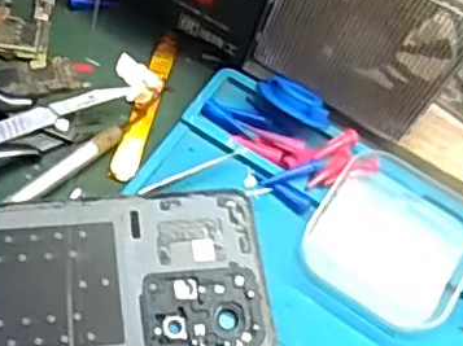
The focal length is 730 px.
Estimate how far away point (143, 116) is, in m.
0.34
